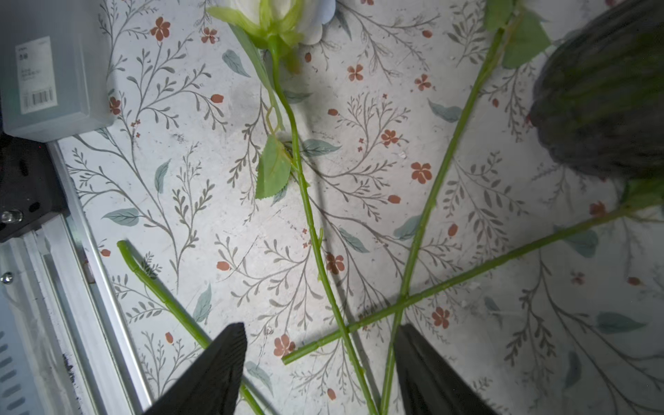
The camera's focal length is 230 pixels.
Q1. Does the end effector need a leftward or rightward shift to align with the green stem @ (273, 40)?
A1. left

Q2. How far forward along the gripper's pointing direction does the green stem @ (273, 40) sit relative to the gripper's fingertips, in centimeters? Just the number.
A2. 12.5

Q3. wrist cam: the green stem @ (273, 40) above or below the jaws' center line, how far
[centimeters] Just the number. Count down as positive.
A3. -10.9

